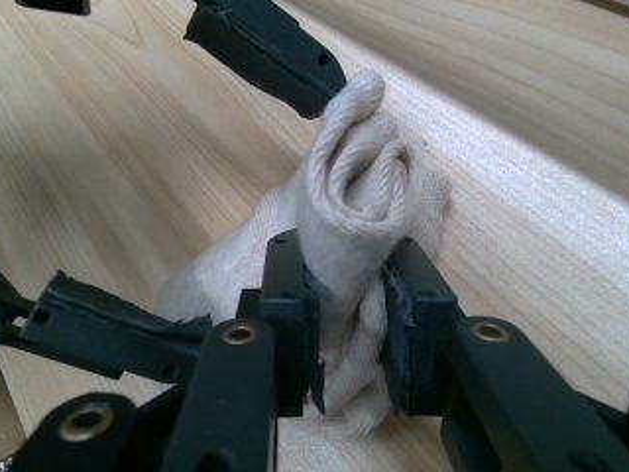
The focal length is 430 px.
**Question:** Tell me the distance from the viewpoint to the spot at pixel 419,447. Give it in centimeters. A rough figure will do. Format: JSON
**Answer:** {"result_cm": 10}

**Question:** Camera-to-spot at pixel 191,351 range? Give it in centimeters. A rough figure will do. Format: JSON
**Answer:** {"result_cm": 9}

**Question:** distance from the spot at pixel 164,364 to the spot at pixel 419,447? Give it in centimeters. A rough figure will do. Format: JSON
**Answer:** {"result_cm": 6}

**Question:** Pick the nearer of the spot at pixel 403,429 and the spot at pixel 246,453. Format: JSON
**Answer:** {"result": "spot at pixel 246,453"}

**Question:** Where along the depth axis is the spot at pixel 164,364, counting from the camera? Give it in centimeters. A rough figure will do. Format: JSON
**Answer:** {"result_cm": 9}

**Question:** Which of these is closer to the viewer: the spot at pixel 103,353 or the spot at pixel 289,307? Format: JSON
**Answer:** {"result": "spot at pixel 289,307"}

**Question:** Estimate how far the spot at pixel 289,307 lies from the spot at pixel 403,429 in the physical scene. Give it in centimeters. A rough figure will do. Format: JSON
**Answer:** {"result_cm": 6}

